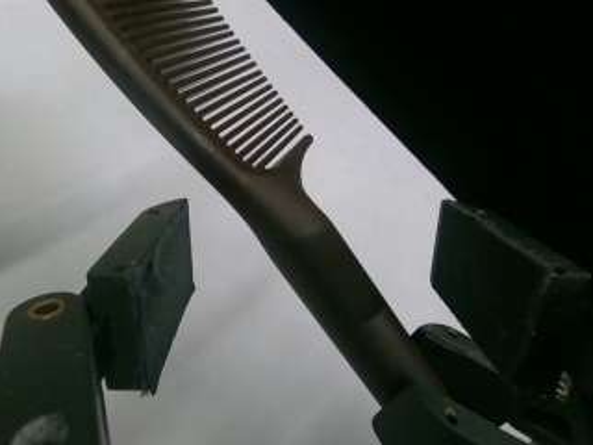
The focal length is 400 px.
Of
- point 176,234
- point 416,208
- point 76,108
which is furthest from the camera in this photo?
point 416,208

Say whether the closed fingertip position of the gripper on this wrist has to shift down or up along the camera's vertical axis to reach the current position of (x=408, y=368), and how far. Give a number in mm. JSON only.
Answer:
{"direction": "down", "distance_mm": 35}

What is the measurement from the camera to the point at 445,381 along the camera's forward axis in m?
0.098

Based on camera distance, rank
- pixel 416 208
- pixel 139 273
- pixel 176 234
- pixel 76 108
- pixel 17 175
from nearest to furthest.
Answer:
pixel 139 273, pixel 176 234, pixel 17 175, pixel 76 108, pixel 416 208

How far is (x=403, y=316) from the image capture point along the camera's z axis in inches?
10.71

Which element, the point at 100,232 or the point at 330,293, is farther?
the point at 100,232

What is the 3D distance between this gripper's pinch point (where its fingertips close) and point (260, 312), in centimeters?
12.1

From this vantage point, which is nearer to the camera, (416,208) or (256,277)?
(256,277)

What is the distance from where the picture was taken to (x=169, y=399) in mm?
176

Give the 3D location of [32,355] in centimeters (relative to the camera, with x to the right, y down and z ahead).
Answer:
(-3.7, 1.9, 5.4)

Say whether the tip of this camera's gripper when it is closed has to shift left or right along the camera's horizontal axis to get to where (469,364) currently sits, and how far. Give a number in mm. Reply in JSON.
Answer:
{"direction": "right", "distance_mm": 37}

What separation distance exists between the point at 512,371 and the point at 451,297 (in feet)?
0.080

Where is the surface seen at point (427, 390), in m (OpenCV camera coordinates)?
(0.032, 0.041, 0.100)

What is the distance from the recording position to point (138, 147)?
23.2 cm

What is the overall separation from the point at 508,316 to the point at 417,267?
0.226 metres

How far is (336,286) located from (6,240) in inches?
6.20

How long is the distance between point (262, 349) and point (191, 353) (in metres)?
0.038

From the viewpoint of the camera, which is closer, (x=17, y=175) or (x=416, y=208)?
(x=17, y=175)

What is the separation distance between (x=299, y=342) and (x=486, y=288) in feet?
0.497

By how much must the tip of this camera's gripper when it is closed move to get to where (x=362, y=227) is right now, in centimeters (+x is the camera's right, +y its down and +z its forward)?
(4.4, 0.1, 18.3)

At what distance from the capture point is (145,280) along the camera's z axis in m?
0.072

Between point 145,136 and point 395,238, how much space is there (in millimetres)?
190

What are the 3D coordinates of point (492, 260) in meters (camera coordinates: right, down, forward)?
(0.041, 0.008, 0.086)

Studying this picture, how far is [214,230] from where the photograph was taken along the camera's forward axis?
23.1 centimetres

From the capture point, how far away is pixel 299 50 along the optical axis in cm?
37.0

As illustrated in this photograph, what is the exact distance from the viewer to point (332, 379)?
22.4cm

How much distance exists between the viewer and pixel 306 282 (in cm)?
10.0
